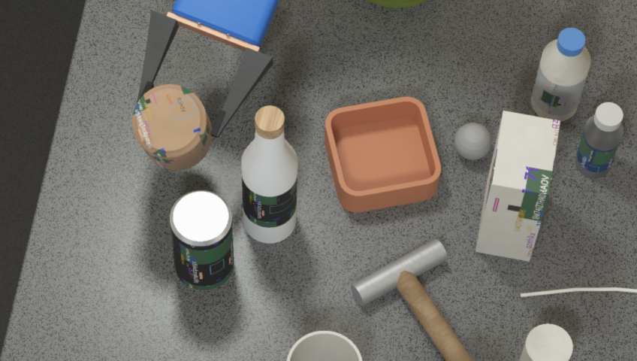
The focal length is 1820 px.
Is the gap between the camera and the jar located at x=172, y=127 smaller than 0.8 metres?
no
depth from camera for the ball located at x=472, y=141
I need it in metres.
roughly 2.06 metres
Let me know the depth of the bottle located at x=600, y=141. I need it in metres.
roughly 2.02 metres
Guess how far the point at x=343, y=228 is from the lens. I need it in metres.
roughly 2.05 metres
Depth to the point at x=396, y=22, please. I need it in metres.
roughly 2.18 metres
How far would I have to move to get from the bottle located at x=600, y=141 to the point at x=361, y=104 in a straight line (metres)?
roughly 0.27 metres
